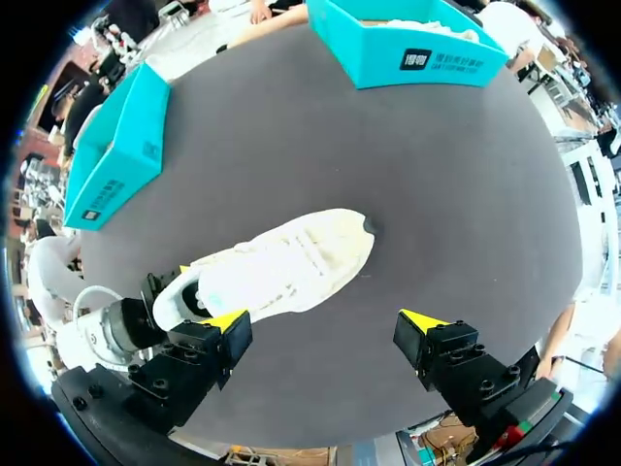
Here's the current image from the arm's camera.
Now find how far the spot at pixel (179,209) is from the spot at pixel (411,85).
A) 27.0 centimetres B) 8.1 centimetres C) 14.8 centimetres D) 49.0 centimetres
D) 49.0 centimetres

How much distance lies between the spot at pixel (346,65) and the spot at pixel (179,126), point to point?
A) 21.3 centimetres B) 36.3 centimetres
B) 36.3 centimetres

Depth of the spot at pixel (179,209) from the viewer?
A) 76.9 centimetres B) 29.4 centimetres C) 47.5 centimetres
B) 29.4 centimetres

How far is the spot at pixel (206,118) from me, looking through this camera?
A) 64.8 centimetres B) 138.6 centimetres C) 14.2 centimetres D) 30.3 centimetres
D) 30.3 centimetres

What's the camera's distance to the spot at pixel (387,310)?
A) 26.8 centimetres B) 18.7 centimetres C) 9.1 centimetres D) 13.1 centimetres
A) 26.8 centimetres

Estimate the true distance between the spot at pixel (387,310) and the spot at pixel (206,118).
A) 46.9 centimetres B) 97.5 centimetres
A) 46.9 centimetres

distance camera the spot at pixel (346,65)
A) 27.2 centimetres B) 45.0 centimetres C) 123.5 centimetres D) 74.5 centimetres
A) 27.2 centimetres

